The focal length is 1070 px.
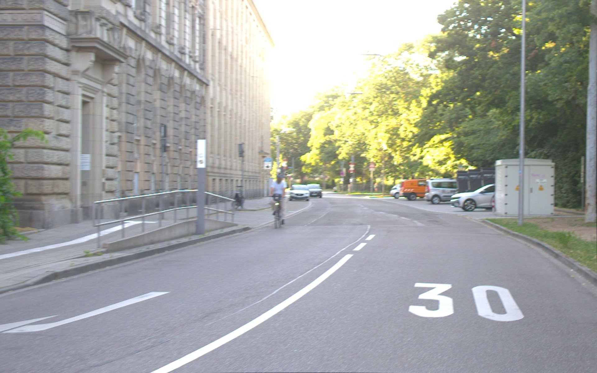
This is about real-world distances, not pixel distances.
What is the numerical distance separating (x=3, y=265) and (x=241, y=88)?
2217 inches

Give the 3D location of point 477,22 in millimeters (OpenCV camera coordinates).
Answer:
(7881, -6962, 46495)

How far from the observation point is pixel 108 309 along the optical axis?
12201mm

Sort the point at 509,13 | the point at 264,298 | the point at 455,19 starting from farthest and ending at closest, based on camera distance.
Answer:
the point at 455,19, the point at 509,13, the point at 264,298

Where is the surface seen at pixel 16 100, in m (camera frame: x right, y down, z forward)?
(-6.33, -1.84, 24.06)

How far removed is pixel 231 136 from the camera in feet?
218

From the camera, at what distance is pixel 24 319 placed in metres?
11.5

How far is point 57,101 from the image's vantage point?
24340 mm

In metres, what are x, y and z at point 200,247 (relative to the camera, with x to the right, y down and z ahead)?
(-2.12, 1.43, 23.49)

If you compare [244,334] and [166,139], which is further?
[166,139]

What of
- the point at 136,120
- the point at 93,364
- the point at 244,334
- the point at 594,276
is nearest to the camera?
the point at 93,364

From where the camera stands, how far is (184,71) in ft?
161

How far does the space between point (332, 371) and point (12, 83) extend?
1739 cm

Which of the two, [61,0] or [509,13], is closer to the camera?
[61,0]

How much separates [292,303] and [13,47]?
1371cm

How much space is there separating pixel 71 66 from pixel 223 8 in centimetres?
3818

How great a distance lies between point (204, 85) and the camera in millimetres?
55403

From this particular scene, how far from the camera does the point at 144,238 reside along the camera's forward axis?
858 inches

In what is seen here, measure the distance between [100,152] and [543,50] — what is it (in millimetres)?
20454

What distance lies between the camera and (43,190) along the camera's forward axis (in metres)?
24.0

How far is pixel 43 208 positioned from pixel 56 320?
13078mm

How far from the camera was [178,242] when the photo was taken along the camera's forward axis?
23486 mm

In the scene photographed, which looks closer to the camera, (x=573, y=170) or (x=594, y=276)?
(x=594, y=276)
